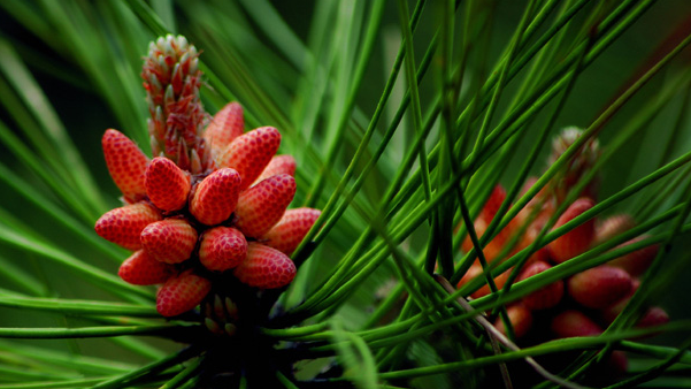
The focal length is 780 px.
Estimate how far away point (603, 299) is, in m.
0.16
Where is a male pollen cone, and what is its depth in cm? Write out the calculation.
Position in the image: (124, 164)
Opposite edges: (110, 129), (139, 199)
Size in pixels = √((139 - 110)² + (199 - 129)²) = 76 px
True size ≈ 1.5 cm
Depth = focal length · true size / size in pixels = 780 · 1.5 / 76 = 15.4 cm
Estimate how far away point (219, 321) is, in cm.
15.8
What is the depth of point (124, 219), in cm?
15.0
